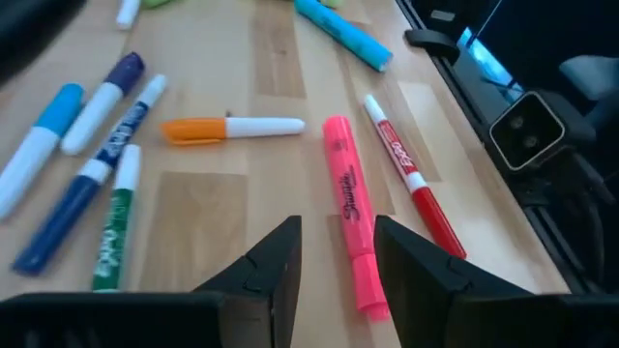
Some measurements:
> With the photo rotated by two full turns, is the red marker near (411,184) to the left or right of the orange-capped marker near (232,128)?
right
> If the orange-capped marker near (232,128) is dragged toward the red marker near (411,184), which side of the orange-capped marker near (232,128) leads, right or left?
right
